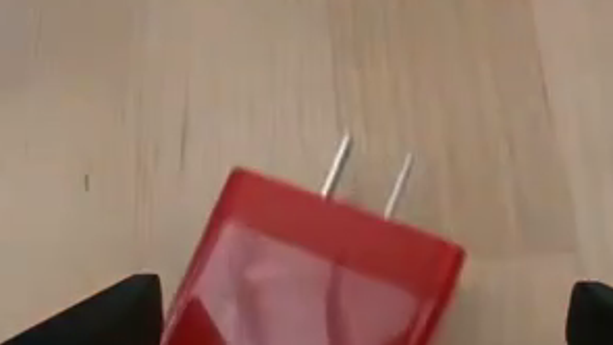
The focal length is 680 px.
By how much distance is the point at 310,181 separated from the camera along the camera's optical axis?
0.150m

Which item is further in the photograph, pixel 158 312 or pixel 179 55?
pixel 179 55

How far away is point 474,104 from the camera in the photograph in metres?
0.151

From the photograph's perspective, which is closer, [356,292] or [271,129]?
[356,292]

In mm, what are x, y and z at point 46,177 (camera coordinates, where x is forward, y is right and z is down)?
(161, -63, 1)

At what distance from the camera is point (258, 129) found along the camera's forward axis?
0.514ft

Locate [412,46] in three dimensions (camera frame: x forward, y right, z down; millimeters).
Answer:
(158, 25, -29)

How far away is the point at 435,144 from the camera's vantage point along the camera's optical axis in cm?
14.9

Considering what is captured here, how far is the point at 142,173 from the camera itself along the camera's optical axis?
0.157m

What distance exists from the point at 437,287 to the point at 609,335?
27 mm

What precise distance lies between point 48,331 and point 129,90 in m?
0.094

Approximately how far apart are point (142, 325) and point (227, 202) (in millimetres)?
31

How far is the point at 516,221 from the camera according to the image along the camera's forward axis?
0.140 meters

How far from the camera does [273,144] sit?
155mm

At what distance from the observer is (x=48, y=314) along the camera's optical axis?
0.149 metres

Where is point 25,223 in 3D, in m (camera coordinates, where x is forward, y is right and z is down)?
(0.157, -0.066, 0.012)

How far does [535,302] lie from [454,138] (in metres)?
0.039

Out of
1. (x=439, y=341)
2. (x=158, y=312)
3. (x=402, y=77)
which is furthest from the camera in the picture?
(x=402, y=77)

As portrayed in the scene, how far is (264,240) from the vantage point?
0.117m

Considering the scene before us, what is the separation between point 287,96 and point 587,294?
82 millimetres

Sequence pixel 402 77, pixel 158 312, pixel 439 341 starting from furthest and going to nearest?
1. pixel 402 77
2. pixel 439 341
3. pixel 158 312

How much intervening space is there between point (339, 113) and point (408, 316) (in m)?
0.060

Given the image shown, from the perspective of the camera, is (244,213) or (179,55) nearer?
(244,213)
